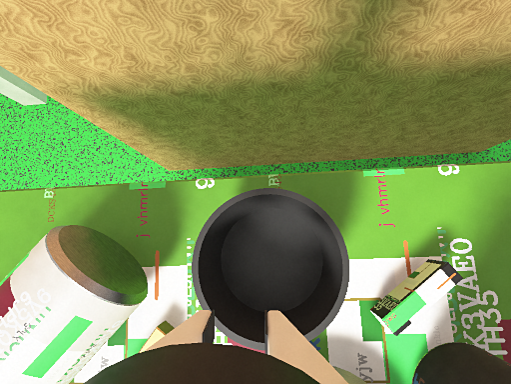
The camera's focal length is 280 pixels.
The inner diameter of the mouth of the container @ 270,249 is 8.2 cm.
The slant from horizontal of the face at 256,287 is 0°.
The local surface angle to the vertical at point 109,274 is 0°.
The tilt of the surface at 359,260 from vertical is 90°.
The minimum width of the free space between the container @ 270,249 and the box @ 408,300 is 3.6 cm.
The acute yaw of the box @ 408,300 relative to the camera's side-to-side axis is 39°.
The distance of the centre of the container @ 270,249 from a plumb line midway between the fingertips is 2.7 cm.
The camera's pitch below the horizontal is 80°.
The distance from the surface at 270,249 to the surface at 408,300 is 9.6 cm.
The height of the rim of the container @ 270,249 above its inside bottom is 5.4 cm.
